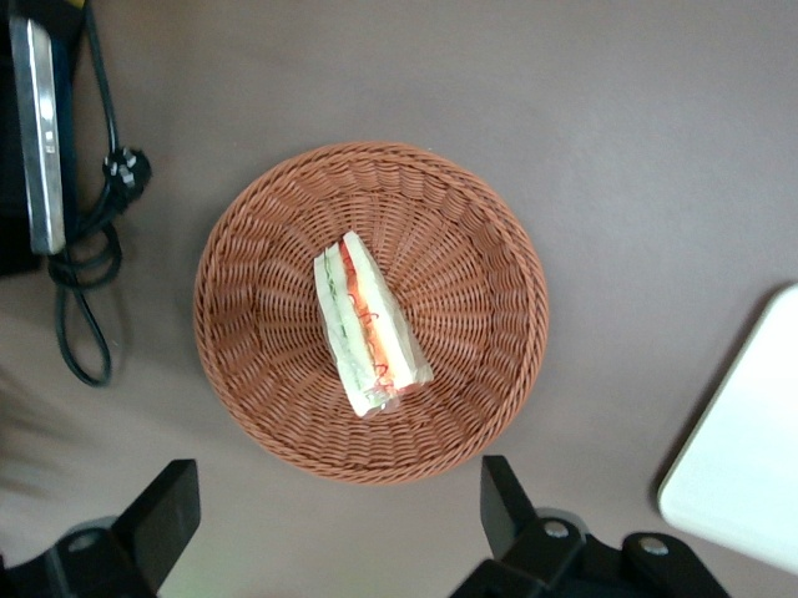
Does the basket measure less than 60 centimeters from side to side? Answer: Yep
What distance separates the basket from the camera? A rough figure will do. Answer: 42 centimeters
